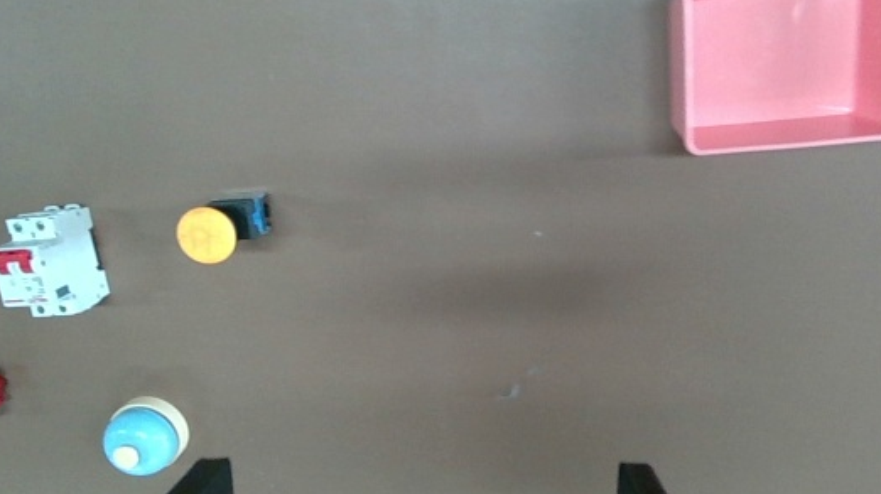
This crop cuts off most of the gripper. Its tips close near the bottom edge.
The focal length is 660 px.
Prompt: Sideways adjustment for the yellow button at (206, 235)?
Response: Best guess: 16.5 centimetres left.

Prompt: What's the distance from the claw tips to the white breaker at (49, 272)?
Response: Around 42.7 centimetres, I'd say.

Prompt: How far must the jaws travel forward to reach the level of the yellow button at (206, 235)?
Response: 27.7 centimetres from the fingertips.

